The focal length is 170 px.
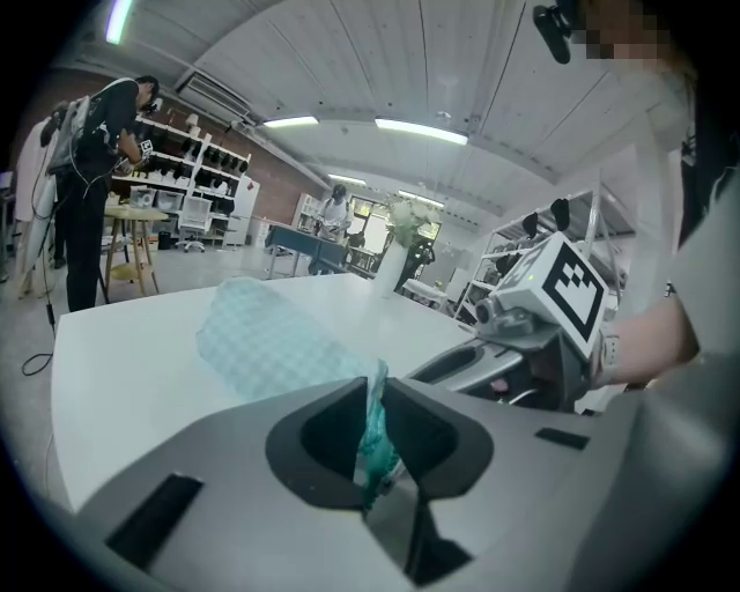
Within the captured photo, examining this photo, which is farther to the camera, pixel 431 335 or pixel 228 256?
pixel 228 256

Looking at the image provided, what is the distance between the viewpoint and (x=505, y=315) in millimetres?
119

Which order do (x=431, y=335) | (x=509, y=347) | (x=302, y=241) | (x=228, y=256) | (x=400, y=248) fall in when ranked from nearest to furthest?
(x=509, y=347) → (x=431, y=335) → (x=400, y=248) → (x=302, y=241) → (x=228, y=256)

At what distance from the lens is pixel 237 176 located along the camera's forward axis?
2537 mm

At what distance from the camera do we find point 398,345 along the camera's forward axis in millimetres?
305

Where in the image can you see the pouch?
(279, 342)

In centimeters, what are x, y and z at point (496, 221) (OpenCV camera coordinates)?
(298.7, -177.5, 357.6)

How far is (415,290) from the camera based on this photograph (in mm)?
2324

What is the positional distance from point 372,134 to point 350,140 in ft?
2.064

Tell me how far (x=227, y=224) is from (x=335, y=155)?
119.14 inches

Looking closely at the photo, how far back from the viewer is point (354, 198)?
4638 mm

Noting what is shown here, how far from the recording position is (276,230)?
80.26 inches

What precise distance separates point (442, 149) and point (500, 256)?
2060 mm

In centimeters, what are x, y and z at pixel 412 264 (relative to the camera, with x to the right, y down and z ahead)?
(25.2, -19.7, 112.9)

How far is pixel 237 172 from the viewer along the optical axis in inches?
98.20

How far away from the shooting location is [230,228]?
2852 millimetres

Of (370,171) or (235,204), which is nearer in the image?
(235,204)

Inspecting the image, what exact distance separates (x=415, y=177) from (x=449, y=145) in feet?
5.165
